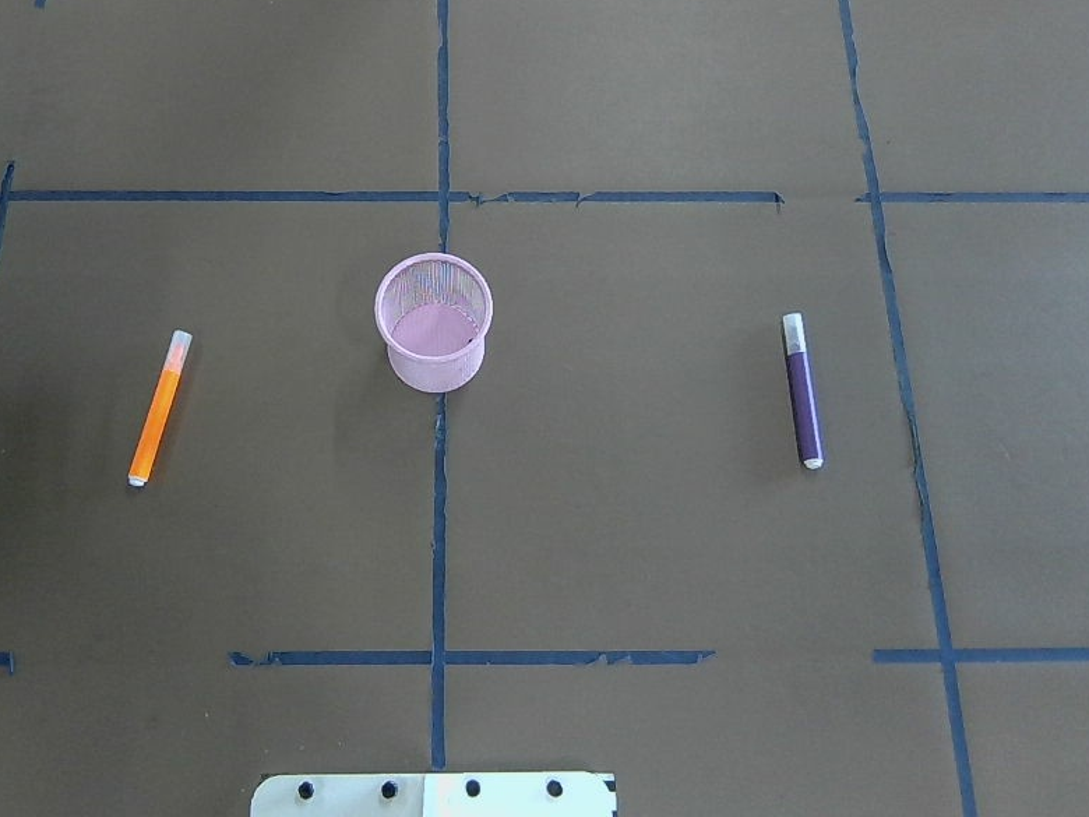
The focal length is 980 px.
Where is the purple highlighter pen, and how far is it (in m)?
(804, 405), 0.824 m
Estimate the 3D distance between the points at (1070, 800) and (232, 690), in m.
0.635
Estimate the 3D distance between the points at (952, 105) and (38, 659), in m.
0.943
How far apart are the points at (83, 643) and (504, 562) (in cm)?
33.5
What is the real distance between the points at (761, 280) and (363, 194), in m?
0.367
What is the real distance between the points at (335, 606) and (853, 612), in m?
0.409
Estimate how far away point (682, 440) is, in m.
0.821
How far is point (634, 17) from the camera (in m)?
0.973
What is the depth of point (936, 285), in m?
0.869
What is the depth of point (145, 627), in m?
0.763
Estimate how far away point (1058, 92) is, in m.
0.941
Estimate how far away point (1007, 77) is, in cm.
94.6
